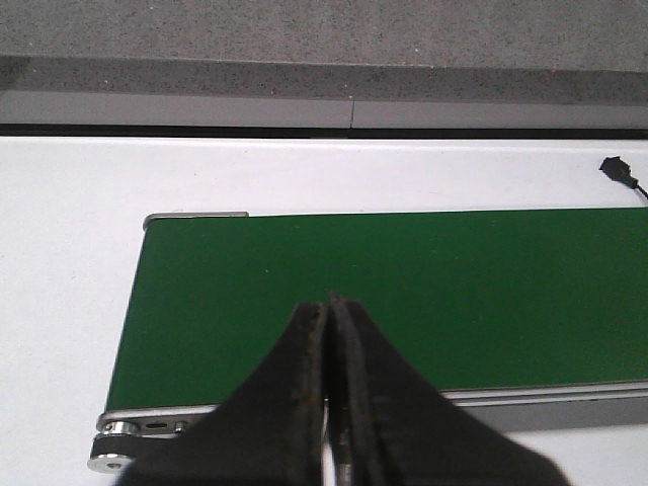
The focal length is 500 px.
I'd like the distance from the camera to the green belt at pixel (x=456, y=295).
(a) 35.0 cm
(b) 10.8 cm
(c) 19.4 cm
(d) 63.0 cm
(a) 35.0 cm
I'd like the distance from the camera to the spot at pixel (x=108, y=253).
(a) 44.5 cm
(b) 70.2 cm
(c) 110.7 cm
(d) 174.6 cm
(a) 44.5 cm
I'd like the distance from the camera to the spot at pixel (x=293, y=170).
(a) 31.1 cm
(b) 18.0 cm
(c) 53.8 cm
(c) 53.8 cm
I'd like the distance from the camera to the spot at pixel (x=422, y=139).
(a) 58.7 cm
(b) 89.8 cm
(a) 58.7 cm
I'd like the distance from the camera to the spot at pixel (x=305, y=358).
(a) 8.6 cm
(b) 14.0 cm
(a) 8.6 cm
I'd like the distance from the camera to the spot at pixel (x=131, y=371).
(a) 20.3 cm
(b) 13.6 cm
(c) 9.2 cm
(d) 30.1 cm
(d) 30.1 cm
